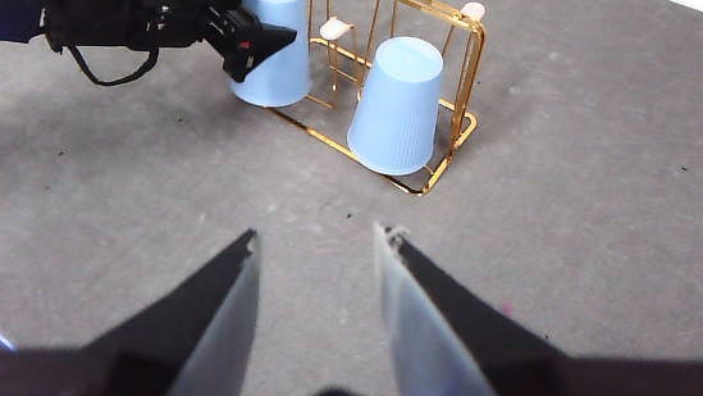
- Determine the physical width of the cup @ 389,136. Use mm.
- Around 66 mm, I'd say.
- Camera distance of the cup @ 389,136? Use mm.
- Maybe 490 mm.
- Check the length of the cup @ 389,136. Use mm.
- Best guess, 125 mm.
